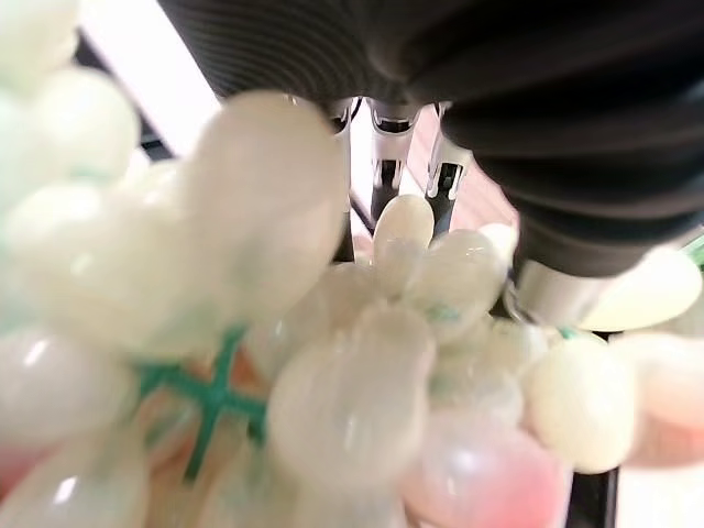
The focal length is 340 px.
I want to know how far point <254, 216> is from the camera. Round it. 0.07 m
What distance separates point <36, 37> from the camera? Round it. 0.07 m
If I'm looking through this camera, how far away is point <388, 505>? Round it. 0.06 m
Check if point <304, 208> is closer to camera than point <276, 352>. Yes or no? yes
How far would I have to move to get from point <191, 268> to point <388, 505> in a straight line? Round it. 0.07 m
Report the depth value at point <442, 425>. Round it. 0.07 m
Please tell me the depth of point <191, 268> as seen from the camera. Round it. 0.08 m
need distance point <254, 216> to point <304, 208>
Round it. 0.01 m
